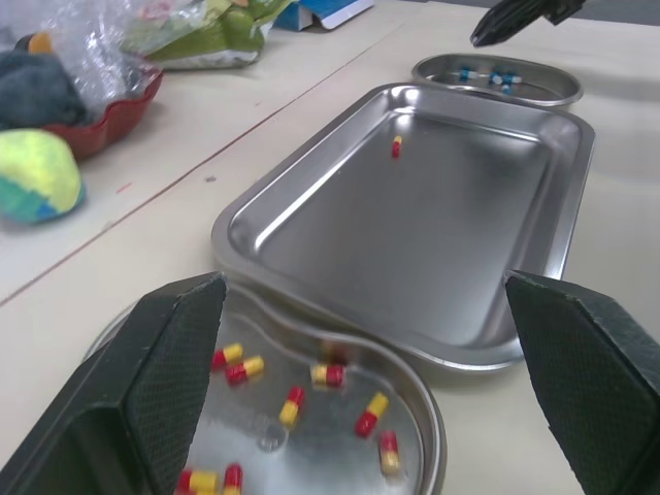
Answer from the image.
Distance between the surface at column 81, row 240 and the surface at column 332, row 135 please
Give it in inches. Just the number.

8.5

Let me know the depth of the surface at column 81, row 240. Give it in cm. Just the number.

29.4

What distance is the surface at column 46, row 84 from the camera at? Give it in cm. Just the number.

34.8

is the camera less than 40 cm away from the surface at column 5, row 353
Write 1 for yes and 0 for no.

1

